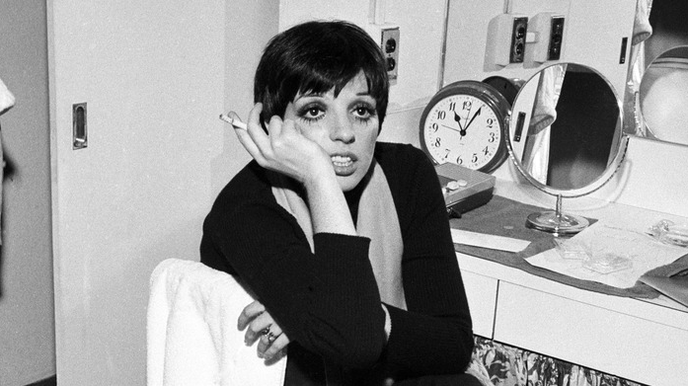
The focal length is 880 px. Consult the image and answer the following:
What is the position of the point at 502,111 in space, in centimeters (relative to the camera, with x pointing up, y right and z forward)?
(20, 40, 220)

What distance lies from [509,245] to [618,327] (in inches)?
11.5

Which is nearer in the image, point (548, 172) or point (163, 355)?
point (163, 355)

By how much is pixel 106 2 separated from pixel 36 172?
2.28 ft

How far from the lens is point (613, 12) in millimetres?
2133

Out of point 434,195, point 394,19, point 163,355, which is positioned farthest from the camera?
point 394,19

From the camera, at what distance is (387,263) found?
1.48 metres

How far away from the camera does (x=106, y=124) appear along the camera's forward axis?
1.84 m

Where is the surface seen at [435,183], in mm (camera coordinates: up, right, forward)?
(17, 160, 1539)

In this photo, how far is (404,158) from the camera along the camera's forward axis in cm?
157

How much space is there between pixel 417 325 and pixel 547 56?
1.18 m

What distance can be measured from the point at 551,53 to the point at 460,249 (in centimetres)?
74

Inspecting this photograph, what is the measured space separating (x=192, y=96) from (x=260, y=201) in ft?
2.54

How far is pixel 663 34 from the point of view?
205 cm

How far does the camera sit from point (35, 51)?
7.25 feet

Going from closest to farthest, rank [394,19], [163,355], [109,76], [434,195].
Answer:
1. [163,355]
2. [434,195]
3. [109,76]
4. [394,19]

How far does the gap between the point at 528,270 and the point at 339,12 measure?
82 centimetres

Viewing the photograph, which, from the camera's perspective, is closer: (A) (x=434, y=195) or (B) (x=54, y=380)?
(A) (x=434, y=195)

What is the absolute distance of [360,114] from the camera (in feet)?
4.56

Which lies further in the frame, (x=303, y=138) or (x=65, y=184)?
(x=65, y=184)

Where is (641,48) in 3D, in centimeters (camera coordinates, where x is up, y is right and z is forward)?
(34, 70, 208)

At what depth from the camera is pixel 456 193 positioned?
1.98m

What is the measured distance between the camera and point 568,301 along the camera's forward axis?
1690 mm
